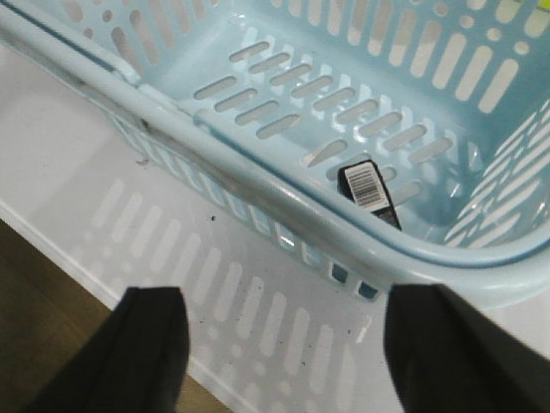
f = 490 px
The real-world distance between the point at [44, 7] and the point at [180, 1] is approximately 13 centimeters.
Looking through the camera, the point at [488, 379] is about 8 centimeters away.
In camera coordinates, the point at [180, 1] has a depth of 38 centimeters.
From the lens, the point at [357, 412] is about 31 centimeters away.
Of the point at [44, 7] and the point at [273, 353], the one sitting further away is the point at [273, 353].
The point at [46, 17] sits 20 centimeters from the camera.
